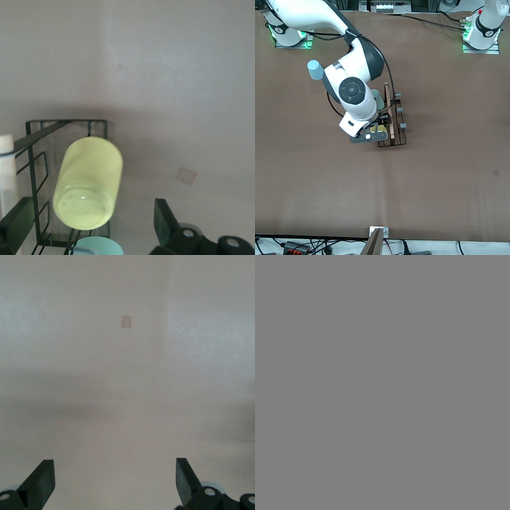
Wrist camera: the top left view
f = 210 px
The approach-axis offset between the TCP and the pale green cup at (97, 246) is 0.109 metres.
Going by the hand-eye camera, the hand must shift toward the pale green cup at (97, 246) down.
